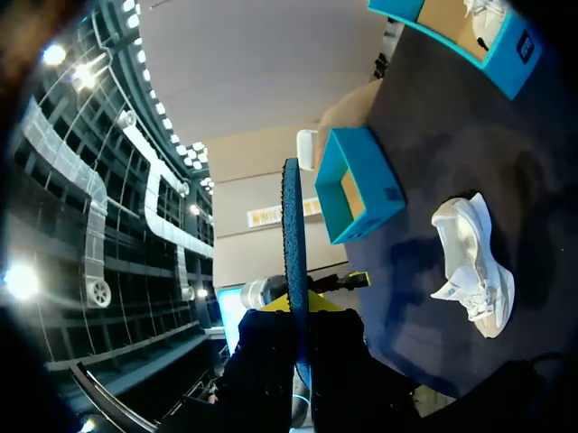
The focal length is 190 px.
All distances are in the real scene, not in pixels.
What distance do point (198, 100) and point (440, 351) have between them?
1.924m

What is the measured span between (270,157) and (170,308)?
6267 mm

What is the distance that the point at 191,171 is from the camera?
20.837 feet

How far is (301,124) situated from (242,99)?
27.47 inches

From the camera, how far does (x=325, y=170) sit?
773 millimetres

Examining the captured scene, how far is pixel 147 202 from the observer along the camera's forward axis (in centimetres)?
418.9

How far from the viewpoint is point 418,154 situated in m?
0.391

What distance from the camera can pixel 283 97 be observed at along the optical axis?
1.355m

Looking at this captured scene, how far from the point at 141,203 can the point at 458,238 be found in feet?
20.829

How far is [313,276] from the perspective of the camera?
1.993 metres

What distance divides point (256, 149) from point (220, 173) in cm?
61.8

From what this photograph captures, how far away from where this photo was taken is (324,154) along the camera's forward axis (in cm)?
66.3

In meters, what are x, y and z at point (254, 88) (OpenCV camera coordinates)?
(-0.369, -1.028, 1.174)

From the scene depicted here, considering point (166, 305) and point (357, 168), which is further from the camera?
point (166, 305)

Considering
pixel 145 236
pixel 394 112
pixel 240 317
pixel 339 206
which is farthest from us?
pixel 145 236

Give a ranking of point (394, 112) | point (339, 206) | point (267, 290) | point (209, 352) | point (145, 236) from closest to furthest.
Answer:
point (267, 290)
point (394, 112)
point (339, 206)
point (145, 236)
point (209, 352)

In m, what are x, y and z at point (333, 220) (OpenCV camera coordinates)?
(0.141, -0.006, 0.837)

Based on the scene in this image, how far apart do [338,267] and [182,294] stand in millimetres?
5853

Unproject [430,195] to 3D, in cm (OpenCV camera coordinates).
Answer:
(31.3, -6.5, 38.5)

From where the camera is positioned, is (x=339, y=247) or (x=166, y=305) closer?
(x=339, y=247)

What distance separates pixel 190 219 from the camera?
6.225 metres

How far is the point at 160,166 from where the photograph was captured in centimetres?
474.3

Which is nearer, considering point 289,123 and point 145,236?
point 289,123
